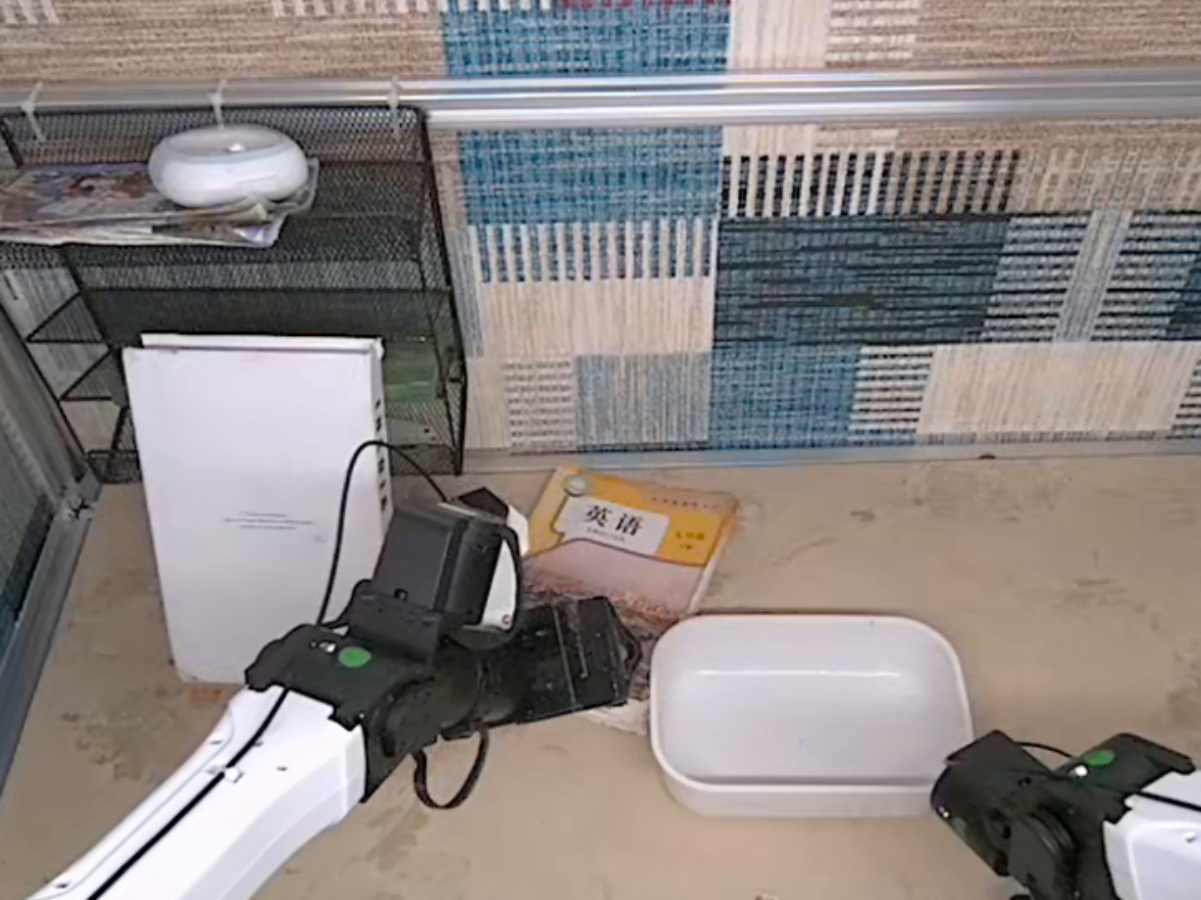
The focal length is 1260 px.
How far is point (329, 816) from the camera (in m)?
0.580
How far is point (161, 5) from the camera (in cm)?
90.6
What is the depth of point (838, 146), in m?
1.026
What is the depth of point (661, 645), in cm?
100.9
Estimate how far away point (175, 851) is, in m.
0.502
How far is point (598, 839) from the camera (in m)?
0.980
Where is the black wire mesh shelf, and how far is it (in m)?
(362, 259), 1.100 m
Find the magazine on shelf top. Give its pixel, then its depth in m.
(118, 203), 0.920 m
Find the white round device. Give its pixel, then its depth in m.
(219, 166), 0.875 m
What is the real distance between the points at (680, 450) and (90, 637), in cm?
57.8
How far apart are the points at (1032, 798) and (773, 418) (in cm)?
64.9
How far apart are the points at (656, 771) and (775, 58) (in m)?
0.549
